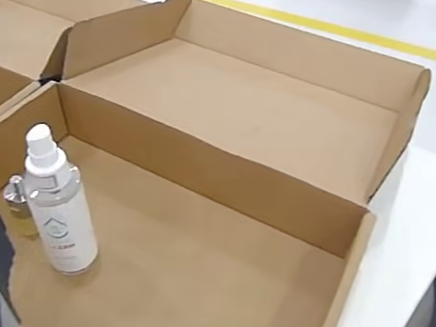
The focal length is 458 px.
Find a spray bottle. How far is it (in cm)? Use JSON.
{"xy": [59, 213], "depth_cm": 32.4}
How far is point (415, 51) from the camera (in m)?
1.92
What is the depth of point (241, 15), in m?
0.59
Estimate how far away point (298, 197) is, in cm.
38.7
